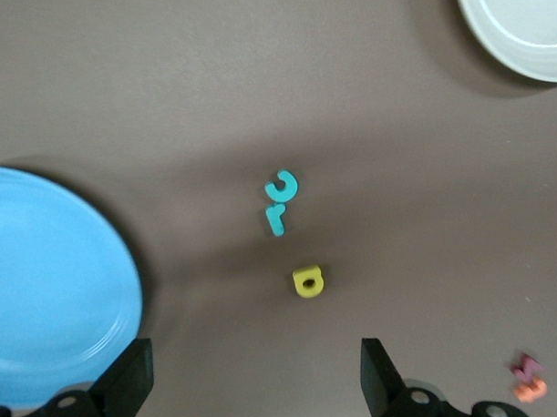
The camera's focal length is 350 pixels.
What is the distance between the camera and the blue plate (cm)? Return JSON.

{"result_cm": 28.0}

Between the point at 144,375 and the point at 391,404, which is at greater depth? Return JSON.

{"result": "point at 144,375"}

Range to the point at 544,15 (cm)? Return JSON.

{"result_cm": 26.4}

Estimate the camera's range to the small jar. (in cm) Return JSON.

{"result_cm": null}

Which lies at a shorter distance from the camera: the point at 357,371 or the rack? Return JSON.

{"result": null}

